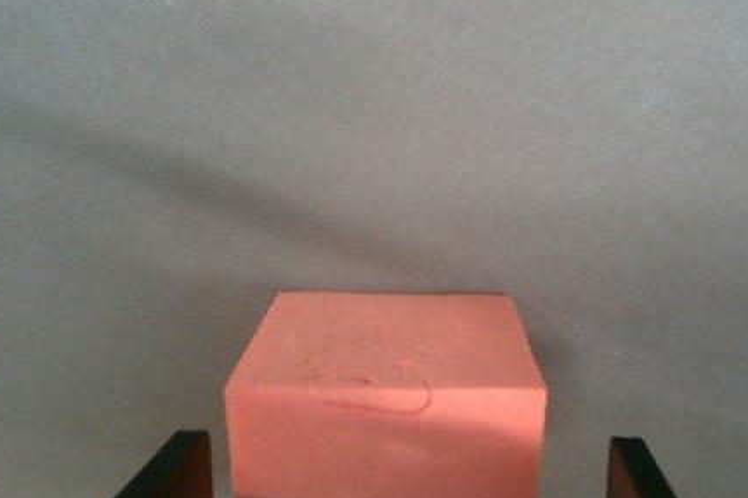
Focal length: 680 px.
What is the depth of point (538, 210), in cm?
17.4
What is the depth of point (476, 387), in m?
0.12
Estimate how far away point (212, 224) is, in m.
0.17
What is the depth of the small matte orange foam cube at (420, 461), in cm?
12.2
